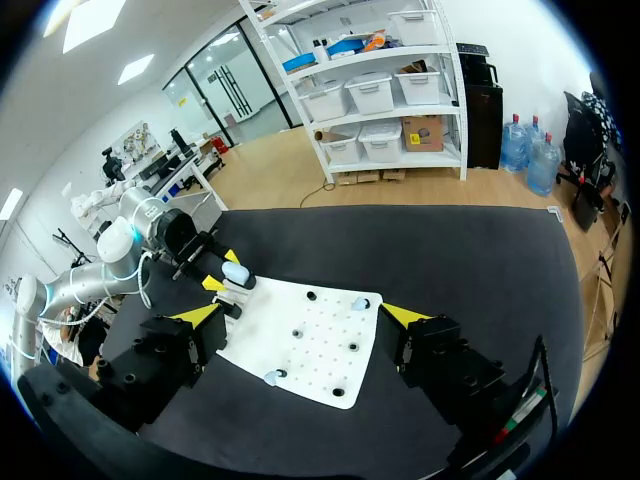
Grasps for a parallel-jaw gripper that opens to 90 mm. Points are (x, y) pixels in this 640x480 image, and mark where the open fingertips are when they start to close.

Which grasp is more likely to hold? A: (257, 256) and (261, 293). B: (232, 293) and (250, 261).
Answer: B

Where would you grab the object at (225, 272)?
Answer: [[234, 289], [247, 265]]

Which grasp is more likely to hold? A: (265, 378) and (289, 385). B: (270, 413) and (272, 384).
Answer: A

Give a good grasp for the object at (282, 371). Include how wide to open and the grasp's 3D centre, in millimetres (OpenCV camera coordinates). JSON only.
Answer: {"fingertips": [[260, 376], [296, 378]], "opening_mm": 53, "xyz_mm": [-38, 186, 224]}

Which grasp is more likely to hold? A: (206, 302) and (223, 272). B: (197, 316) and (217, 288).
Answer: A

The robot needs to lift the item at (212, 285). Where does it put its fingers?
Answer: [[202, 294], [215, 274]]

